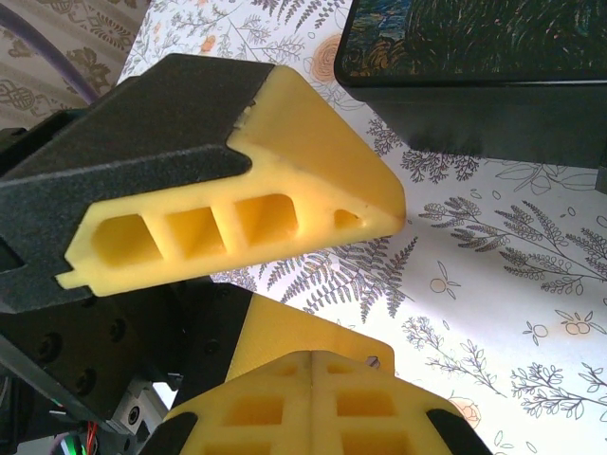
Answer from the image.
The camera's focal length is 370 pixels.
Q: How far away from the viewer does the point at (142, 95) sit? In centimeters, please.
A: 7.0 centimeters
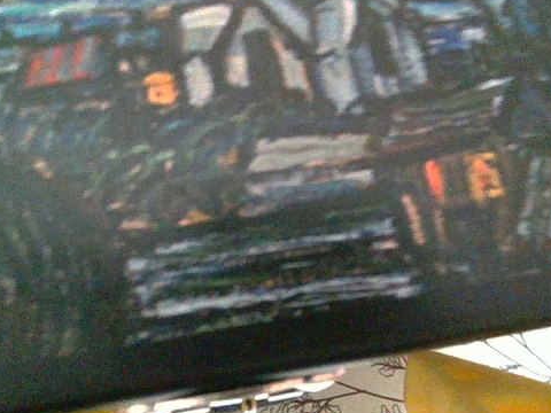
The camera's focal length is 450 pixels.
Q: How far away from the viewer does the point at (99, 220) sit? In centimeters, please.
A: 3.8 centimeters
